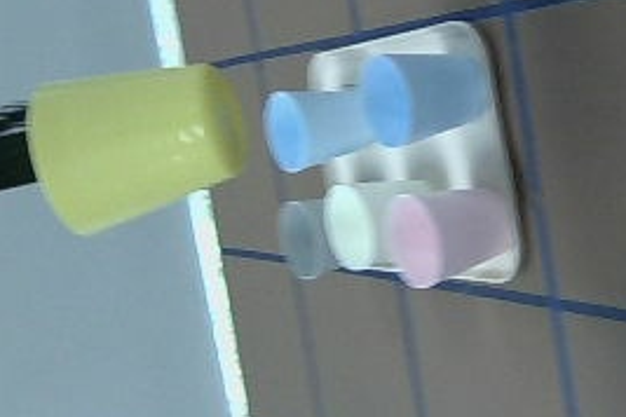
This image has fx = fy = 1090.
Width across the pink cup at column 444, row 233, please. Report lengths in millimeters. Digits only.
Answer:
65
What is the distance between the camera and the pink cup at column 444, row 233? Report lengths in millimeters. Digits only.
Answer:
845
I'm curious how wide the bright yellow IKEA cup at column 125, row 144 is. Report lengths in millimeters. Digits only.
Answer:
77
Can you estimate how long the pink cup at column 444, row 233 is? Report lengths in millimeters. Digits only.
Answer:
101
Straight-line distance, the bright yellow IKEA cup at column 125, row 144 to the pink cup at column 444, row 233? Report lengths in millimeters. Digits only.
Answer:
308
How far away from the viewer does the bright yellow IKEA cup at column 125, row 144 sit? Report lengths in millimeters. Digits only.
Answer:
599
